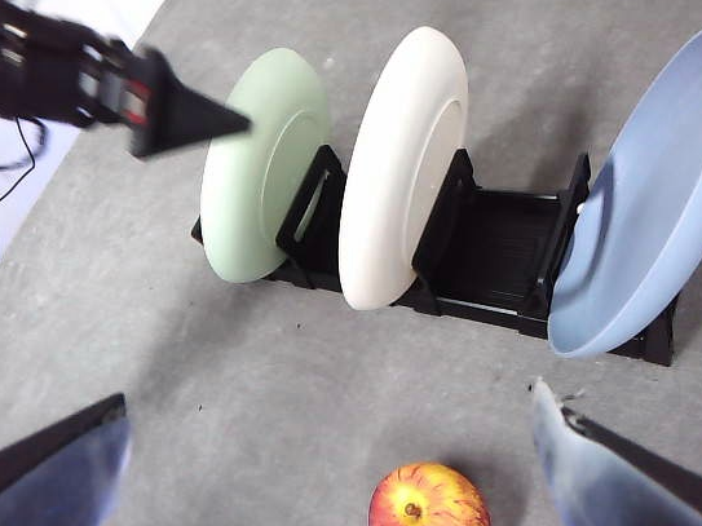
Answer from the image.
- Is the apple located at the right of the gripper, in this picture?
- yes
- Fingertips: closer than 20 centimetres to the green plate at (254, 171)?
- no
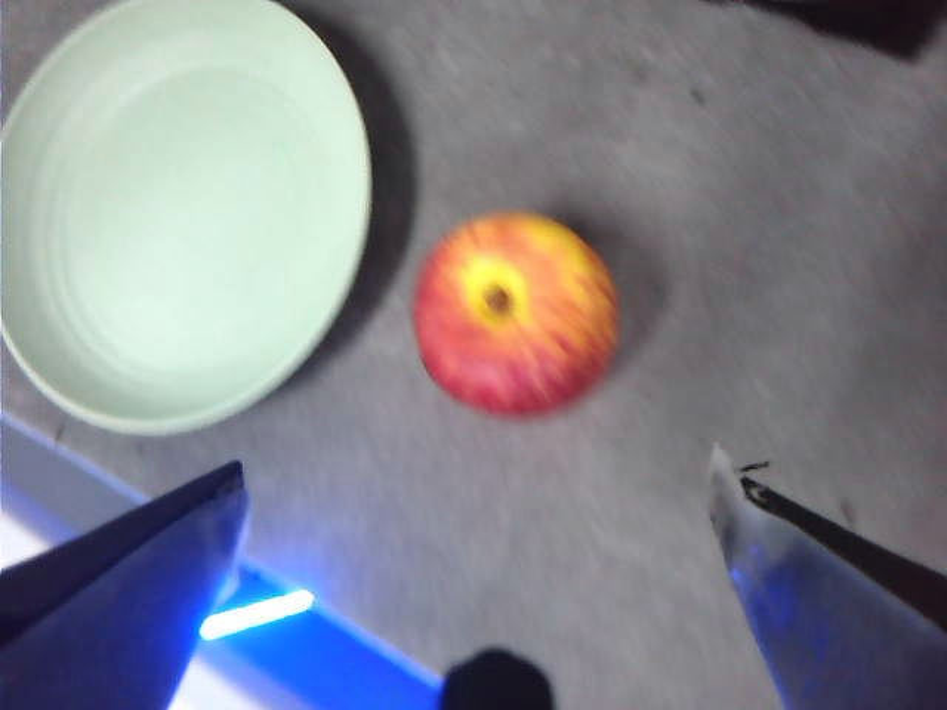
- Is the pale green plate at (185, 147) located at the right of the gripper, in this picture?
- no
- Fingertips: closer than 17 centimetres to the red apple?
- yes
